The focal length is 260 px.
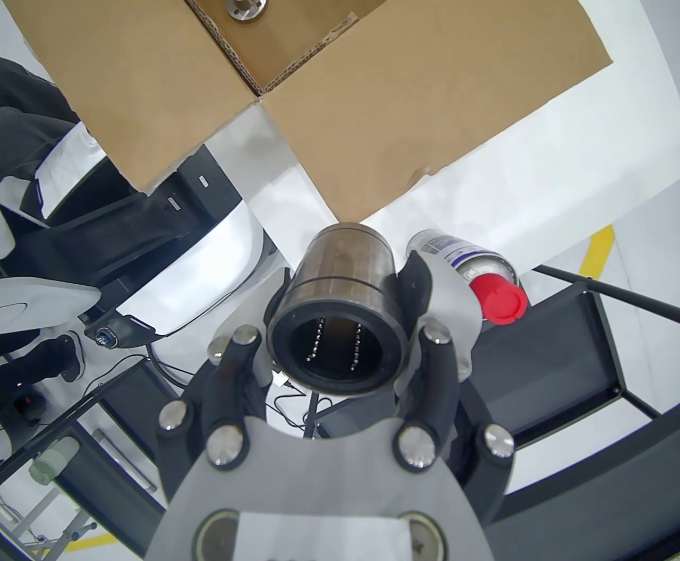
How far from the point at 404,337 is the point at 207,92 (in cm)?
22.2

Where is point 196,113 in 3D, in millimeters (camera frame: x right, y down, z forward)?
(-98, -123, 191)

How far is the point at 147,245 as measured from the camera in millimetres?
713

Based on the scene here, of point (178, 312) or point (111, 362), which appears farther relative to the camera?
point (111, 362)

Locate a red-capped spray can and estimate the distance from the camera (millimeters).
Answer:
[462, 258], 218 millimeters

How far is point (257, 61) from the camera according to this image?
315 mm

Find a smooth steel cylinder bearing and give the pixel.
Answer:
(340,319)

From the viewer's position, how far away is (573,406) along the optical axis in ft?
2.112

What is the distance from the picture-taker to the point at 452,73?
6.64 inches

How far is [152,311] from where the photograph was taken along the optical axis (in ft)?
2.361

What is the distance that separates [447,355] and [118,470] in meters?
1.243

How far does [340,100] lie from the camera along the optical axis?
0.183m

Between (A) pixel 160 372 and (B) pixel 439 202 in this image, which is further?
(A) pixel 160 372

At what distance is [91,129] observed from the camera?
0.191 metres

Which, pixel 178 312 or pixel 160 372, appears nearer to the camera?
pixel 178 312

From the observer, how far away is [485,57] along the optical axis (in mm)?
163

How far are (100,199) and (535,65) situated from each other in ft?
3.143

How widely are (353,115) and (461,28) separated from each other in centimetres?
9.6

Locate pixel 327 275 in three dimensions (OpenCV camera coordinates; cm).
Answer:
(0.1, 0.1, 9.6)
